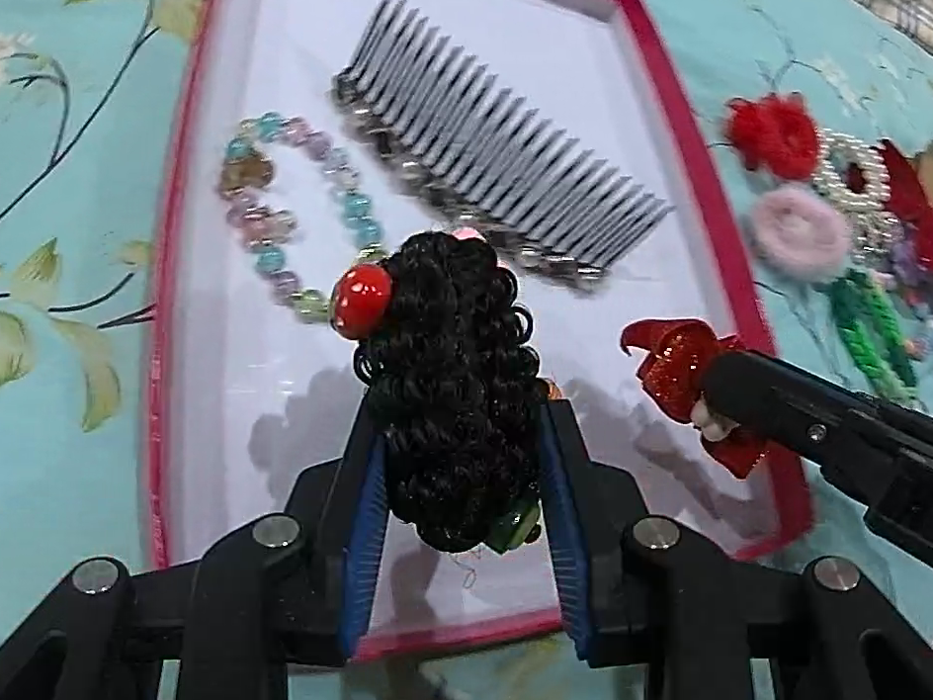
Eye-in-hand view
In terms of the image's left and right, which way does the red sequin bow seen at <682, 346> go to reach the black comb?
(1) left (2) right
(1)
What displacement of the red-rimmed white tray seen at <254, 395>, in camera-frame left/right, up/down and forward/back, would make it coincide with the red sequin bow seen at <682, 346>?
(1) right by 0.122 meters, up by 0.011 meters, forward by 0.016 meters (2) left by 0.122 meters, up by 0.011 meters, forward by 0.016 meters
(1)
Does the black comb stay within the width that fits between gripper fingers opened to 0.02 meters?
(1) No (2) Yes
(1)
